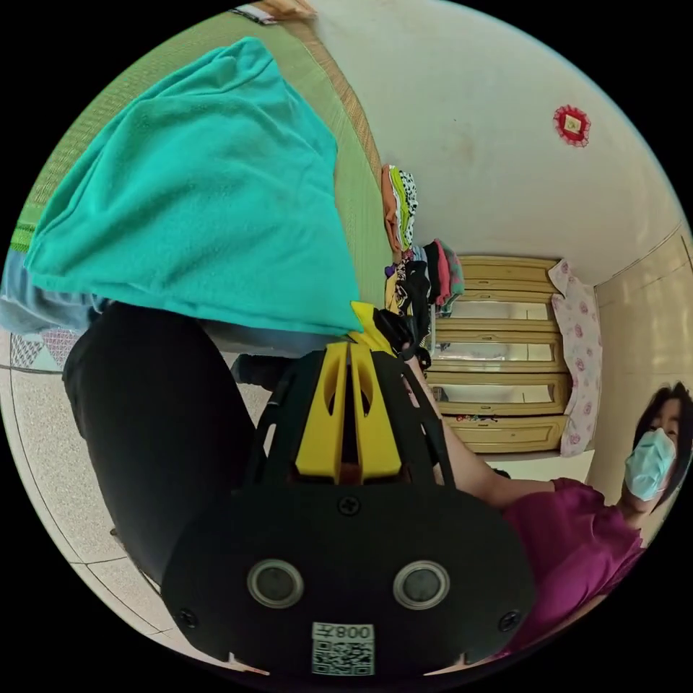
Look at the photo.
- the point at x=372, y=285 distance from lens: 0.69 metres
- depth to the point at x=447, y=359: 1.82 metres
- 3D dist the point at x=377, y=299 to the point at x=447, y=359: 1.40 metres
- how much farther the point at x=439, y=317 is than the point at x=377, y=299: 1.12 metres
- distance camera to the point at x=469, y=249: 1.68 metres
